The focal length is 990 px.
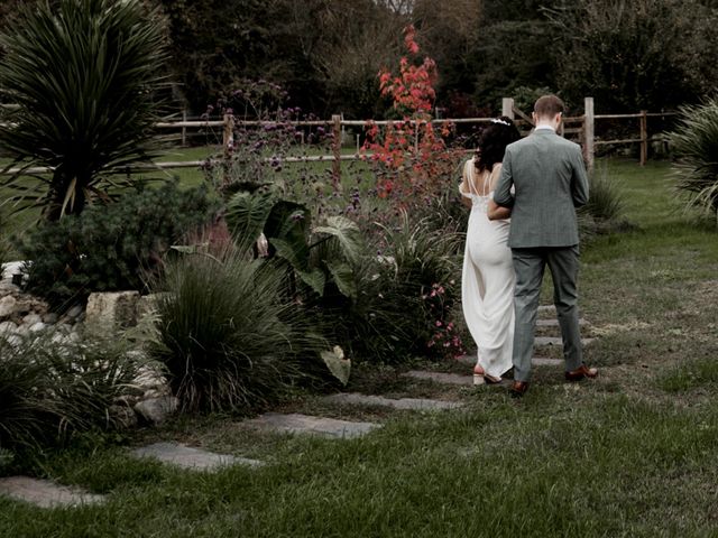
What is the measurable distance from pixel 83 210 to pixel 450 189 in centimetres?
528

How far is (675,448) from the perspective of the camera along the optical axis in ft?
15.4

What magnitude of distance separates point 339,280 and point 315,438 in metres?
1.93

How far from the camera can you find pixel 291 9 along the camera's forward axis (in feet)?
130

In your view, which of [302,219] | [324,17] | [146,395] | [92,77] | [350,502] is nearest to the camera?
[350,502]

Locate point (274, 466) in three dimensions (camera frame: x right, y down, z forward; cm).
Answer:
(-39, 92, 460)

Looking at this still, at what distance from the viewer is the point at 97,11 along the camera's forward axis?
28.4 feet

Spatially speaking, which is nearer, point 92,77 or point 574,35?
point 92,77

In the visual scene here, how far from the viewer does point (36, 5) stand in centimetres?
879

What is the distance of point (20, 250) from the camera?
24.6 ft

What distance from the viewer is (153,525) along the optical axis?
3951 millimetres

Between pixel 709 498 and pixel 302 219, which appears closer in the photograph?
pixel 709 498

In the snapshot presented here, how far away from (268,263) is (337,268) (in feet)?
1.65

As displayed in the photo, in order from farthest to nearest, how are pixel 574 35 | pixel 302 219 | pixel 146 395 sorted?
pixel 574 35, pixel 302 219, pixel 146 395

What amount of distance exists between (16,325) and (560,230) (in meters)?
3.87

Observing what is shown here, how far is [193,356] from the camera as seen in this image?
19.5 ft

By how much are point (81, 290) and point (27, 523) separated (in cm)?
348

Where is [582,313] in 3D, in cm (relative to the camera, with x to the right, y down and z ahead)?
(209, 41, 923)

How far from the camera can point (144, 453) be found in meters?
5.02

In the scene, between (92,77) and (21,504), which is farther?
(92,77)

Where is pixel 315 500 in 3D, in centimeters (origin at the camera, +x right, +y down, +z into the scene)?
(-18, 97, 412)

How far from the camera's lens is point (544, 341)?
8.08 metres

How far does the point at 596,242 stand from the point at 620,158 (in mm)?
16693
